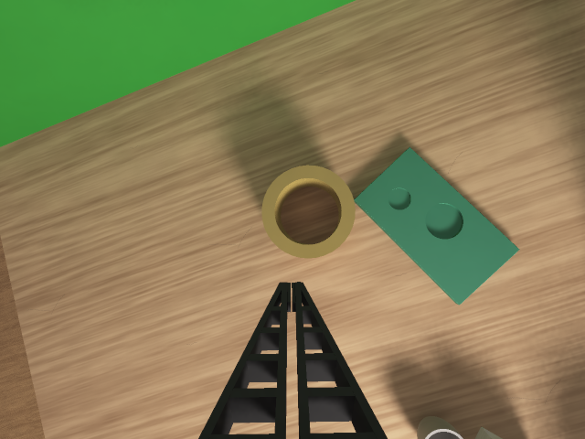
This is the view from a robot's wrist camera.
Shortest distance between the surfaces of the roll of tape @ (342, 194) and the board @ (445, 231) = 0.6 cm
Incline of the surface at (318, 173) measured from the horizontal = 0 deg
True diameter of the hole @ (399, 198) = 2.8 cm
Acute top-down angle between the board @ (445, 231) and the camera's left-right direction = 47 deg
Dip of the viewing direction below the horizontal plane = 83 deg
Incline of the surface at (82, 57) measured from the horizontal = 90 deg
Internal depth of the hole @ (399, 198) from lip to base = 0.3 cm
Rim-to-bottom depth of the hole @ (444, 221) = 0.5 cm
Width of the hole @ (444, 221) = 4.4 cm
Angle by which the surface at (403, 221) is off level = 0 deg
